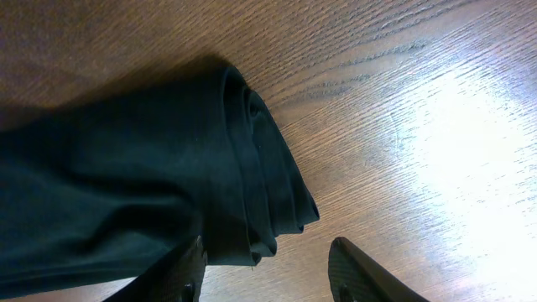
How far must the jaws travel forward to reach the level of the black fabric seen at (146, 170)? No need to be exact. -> Around 85 mm
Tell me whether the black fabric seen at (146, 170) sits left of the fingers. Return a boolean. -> True
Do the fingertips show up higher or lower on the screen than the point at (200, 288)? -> Higher
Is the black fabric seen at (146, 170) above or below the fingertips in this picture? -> Above
